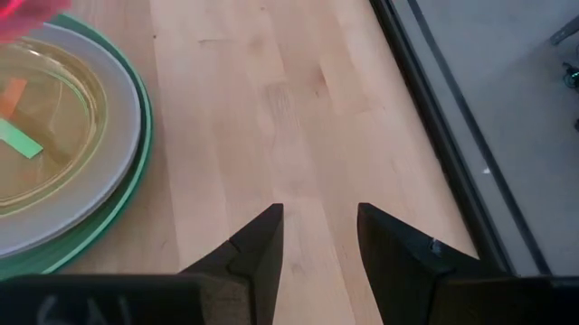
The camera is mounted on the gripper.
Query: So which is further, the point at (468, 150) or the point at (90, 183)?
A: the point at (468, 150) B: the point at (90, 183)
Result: A: the point at (468, 150)
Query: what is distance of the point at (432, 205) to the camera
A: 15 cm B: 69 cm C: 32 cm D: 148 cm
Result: C: 32 cm
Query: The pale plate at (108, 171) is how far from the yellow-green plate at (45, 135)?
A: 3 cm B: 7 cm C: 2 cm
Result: B: 7 cm
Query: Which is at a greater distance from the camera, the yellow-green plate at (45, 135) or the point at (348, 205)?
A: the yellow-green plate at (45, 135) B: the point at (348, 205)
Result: B: the point at (348, 205)
